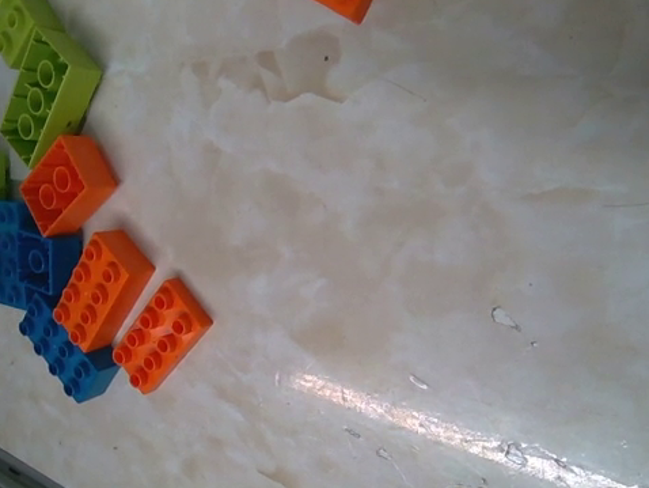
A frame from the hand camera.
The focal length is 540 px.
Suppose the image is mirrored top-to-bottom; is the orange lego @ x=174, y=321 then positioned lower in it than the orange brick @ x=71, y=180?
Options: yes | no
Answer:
no
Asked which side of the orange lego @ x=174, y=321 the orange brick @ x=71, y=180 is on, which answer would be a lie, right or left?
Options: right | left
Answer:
right
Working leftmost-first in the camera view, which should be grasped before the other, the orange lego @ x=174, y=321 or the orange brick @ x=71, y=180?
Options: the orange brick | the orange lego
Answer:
the orange brick
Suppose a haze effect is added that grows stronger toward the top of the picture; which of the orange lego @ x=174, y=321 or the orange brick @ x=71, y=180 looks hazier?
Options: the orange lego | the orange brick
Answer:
the orange brick
